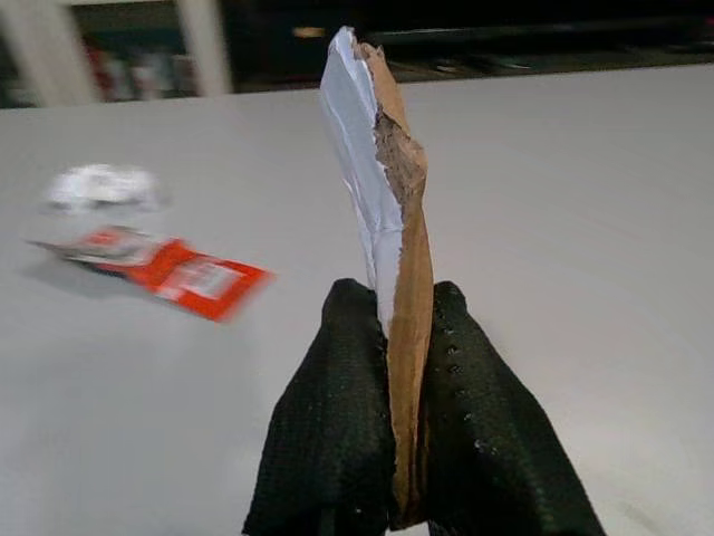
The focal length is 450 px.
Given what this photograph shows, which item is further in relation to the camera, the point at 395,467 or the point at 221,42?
the point at 221,42

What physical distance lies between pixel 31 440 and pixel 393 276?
8.20 inches

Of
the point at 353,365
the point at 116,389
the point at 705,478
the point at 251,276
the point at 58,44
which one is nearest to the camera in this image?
the point at 353,365

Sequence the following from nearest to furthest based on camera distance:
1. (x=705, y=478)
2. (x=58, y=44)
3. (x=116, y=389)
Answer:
(x=705, y=478)
(x=116, y=389)
(x=58, y=44)

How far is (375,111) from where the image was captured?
0.088 metres

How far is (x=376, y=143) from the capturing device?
0.088 m

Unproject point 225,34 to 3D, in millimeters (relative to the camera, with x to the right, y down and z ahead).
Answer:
(-289, -519, 1007)

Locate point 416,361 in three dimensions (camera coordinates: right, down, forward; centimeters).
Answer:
(0.9, 1.4, 6.8)

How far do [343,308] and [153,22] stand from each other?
1.105 meters

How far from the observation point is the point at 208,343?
24.1 centimetres

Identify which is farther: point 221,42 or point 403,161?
point 221,42

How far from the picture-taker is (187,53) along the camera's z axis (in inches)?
38.25

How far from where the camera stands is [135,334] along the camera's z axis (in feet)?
0.817

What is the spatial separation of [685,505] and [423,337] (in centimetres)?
16.4

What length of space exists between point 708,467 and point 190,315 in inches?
9.92

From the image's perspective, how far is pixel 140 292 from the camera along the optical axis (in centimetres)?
27.9

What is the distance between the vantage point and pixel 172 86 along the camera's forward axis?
1.036 meters

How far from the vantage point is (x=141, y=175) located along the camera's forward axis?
417mm

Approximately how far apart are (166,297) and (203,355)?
0.058m

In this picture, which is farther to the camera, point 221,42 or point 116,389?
point 221,42

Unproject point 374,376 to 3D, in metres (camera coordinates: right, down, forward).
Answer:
(0.003, 0.016, 0.063)

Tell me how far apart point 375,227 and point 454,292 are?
0.061ft

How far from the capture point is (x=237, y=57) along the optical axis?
1040 millimetres
